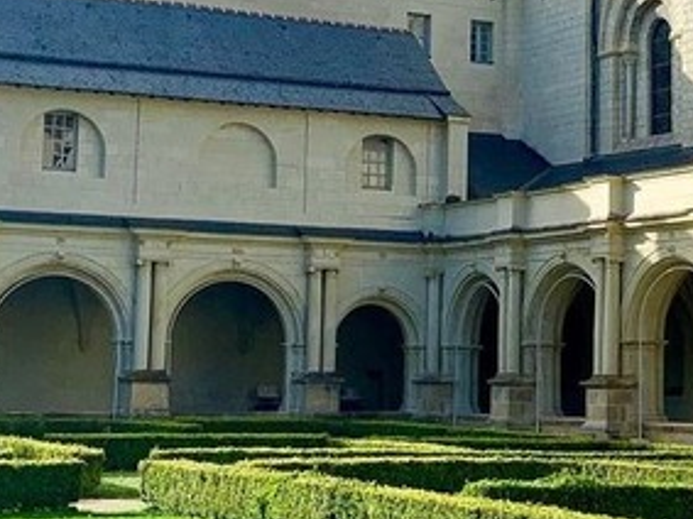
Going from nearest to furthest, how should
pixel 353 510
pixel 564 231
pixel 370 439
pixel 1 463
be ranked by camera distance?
pixel 353 510 < pixel 1 463 < pixel 370 439 < pixel 564 231

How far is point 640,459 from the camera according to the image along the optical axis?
21.7m

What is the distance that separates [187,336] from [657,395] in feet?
43.8

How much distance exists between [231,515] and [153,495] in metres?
2.26

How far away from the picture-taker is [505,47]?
153ft

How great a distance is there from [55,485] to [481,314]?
21091mm

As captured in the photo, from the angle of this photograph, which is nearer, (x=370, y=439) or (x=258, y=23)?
(x=370, y=439)

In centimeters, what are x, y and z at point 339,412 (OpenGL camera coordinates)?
(-15, -357, -3990)

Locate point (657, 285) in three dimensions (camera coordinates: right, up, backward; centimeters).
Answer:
(632, -53, -3401)

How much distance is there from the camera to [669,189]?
33.3 m

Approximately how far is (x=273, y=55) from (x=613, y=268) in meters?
11.1

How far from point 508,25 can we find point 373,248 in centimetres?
935

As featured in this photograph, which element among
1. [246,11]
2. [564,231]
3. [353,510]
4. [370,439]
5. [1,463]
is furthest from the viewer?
[246,11]

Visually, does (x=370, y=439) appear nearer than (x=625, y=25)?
Yes

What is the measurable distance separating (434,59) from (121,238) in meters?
11.7

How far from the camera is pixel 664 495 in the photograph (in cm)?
1684

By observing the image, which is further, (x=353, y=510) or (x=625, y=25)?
(x=625, y=25)

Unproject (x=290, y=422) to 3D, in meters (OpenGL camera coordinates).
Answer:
(-1.06, -3.13, -32.92)

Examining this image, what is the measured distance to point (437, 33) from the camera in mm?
46359

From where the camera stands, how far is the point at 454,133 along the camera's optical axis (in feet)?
136

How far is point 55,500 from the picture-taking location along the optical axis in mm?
20827

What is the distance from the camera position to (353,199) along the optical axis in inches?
1608

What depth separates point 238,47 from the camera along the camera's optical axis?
40838 millimetres
